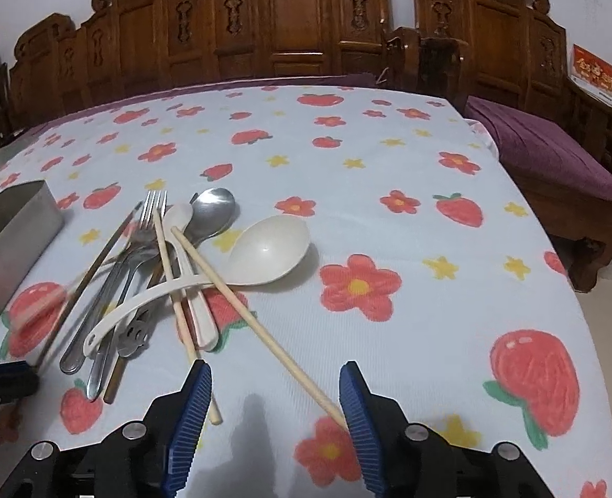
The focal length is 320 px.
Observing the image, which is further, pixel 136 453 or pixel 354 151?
pixel 354 151

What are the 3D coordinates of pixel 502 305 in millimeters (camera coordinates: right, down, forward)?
(141, 35, 198)

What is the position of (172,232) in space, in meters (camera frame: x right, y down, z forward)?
(-0.101, -0.014, 0.232)

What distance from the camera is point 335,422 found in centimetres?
14.5

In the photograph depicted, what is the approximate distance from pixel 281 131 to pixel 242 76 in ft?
3.09

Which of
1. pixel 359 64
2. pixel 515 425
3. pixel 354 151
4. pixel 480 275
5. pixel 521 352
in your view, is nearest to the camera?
pixel 515 425

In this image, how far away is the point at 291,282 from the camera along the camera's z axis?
0.705ft

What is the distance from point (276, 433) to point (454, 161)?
0.35m

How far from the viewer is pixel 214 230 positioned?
24.9 cm

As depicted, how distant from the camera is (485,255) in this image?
0.769 feet

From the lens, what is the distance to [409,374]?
16.4 centimetres

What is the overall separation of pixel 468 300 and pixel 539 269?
93mm

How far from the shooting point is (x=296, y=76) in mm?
1131

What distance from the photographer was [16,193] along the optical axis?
270 mm

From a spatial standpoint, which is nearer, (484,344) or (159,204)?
(484,344)

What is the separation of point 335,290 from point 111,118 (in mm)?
656

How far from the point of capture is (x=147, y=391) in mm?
155

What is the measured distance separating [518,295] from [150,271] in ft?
0.92

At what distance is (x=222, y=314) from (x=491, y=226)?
0.793 ft

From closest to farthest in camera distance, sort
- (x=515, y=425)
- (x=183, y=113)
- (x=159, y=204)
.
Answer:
(x=515, y=425) → (x=159, y=204) → (x=183, y=113)

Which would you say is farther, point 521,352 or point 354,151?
point 354,151

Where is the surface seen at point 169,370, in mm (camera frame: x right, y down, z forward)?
(-79, 69, 165)

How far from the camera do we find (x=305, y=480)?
0.12 m
